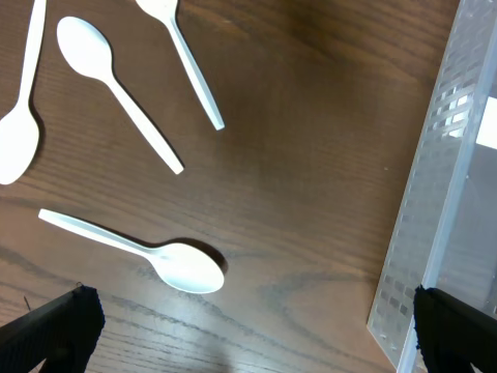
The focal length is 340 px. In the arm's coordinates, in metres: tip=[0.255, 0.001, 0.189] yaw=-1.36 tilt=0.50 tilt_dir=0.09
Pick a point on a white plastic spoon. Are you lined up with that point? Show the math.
White plastic spoon: at (16, 136)
Spot straight below the gripper: (237, 233)
Error right in the image ~ -0.186 m
Error up in the image ~ 0.080 m
Image right, in the arm's axes = (cos(yaw), sin(yaw)) = (cos(-1.36), sin(-1.36)) = (0.209, -0.978)
Image up, in the arm's axes = (-sin(yaw), cos(yaw)) = (0.978, 0.209)
Move = error right * image right + error up * image up = -0.186 * (0.209, -0.978) + 0.080 * (0.978, 0.209) = (0.039, 0.199) m
Target = tip + move = (0.255, 0.001) + (0.039, 0.199) = (0.294, 0.200) m
Distance to move = sqrt(0.039**2 + 0.199**2) = 0.203 m
Lined up (within 0.02 m)? 0.203 >= 0.02, so no
